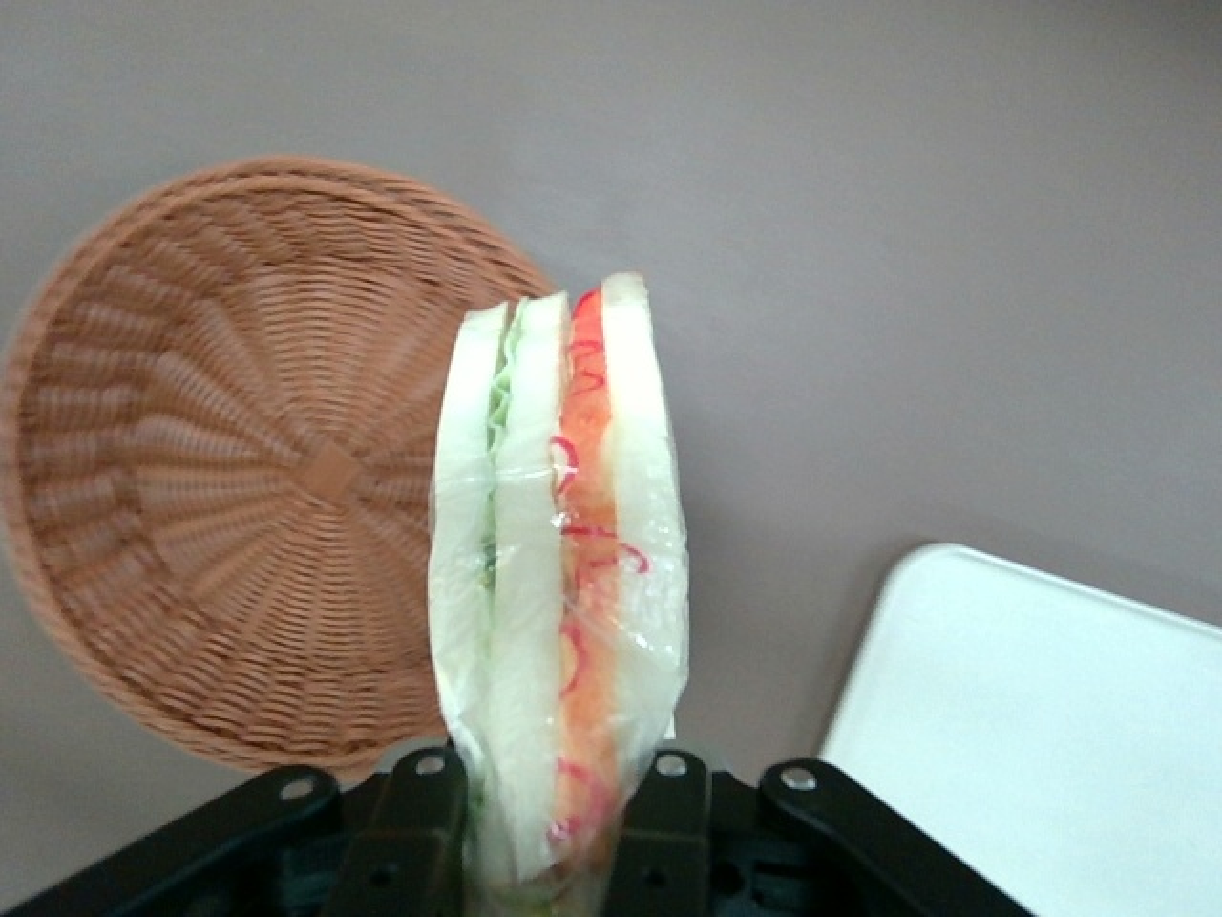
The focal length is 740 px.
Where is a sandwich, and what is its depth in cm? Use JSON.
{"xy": [558, 575], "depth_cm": 12.4}
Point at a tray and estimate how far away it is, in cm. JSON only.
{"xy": [1032, 726], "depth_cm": 41.2}
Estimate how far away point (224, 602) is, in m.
0.391
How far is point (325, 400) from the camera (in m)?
0.379
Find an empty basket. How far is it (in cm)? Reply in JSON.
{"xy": [231, 480], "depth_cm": 38.5}
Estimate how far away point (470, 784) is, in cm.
11.9
